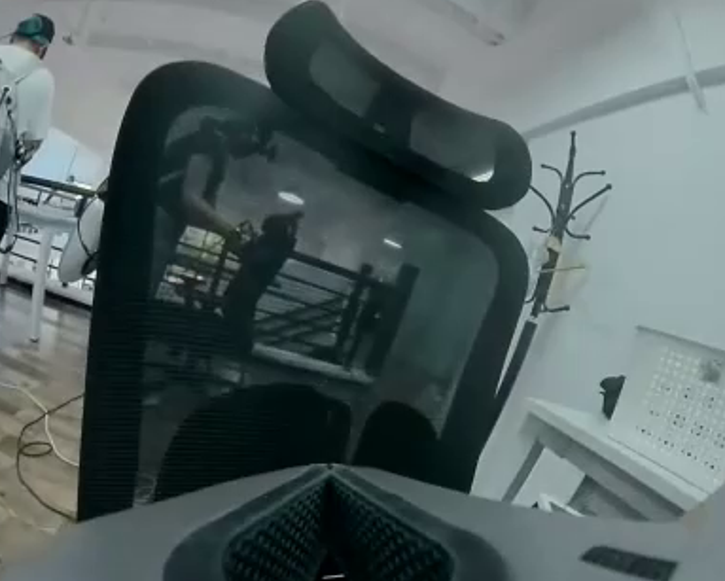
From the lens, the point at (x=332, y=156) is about 29.3cm away.
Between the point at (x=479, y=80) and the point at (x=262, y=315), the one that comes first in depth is the point at (x=262, y=315).
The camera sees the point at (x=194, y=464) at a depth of 17.7cm.
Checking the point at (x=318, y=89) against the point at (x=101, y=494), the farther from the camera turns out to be the point at (x=318, y=89).
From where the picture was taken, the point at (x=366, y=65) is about 30.5cm away.
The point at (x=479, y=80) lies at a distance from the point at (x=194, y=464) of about 317.6cm.
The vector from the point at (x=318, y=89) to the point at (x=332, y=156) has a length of 7.3cm.
